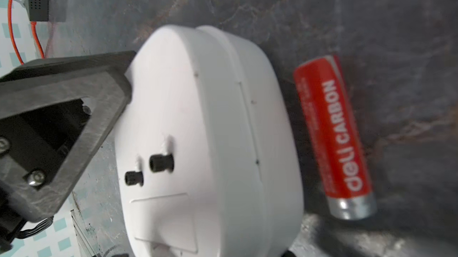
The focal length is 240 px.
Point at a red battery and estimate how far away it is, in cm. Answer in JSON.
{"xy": [327, 110], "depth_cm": 7.5}
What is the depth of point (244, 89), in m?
0.079
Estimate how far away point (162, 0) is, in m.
0.143
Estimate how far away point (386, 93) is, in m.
0.071
